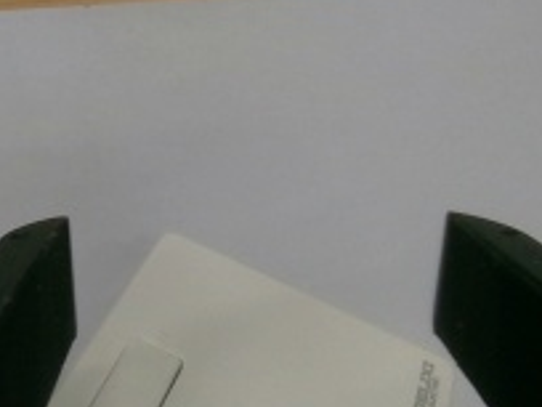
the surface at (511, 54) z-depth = 31 cm
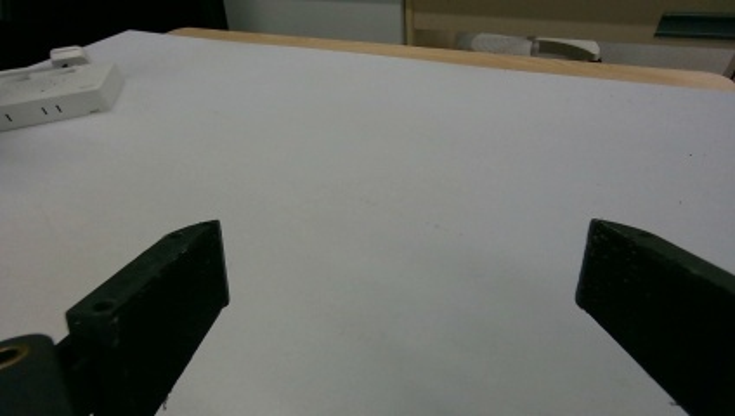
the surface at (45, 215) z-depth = 25 cm
